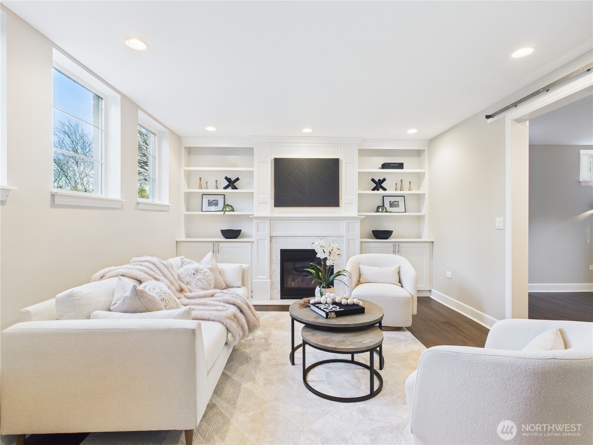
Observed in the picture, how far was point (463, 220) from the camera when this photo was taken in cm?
372

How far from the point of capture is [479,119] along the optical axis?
3.40m

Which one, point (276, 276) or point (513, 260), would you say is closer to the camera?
point (513, 260)

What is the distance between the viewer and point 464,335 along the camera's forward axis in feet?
9.84

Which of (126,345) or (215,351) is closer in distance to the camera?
(126,345)

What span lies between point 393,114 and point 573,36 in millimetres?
1674

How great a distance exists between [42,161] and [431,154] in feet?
15.7

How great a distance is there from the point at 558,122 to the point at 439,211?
1.88m

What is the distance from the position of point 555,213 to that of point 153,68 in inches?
249

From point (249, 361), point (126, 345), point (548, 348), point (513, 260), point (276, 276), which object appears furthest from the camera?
point (276, 276)

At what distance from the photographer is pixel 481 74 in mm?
2479

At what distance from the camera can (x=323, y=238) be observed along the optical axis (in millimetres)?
4477

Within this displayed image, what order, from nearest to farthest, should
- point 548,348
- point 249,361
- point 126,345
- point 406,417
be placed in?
point 548,348, point 126,345, point 406,417, point 249,361

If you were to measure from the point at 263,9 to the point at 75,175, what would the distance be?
6.71 ft

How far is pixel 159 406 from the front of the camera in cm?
144

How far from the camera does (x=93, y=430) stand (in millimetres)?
1429

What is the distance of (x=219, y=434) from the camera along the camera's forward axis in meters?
1.62

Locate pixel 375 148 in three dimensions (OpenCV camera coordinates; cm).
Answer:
(131, -123, 472)

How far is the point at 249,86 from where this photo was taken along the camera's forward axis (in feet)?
8.93

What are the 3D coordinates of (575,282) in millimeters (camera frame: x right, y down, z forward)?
(4840, 1039, 4941)

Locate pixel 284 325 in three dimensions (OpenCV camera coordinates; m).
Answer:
(-0.14, 1.21, 3.36)

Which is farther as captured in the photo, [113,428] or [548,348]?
[113,428]

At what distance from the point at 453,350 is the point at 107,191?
3091mm
